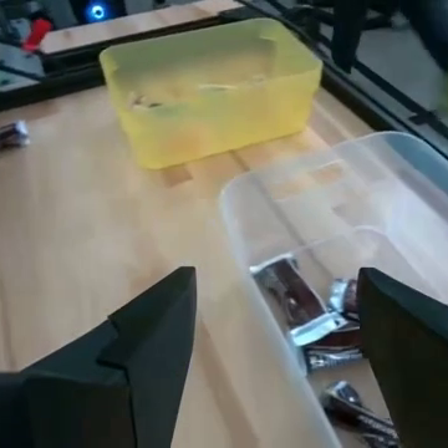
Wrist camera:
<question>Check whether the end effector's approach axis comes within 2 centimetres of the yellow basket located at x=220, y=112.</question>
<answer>no</answer>
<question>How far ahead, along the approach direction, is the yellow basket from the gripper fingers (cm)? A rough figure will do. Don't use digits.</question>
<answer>twenty-six centimetres</answer>
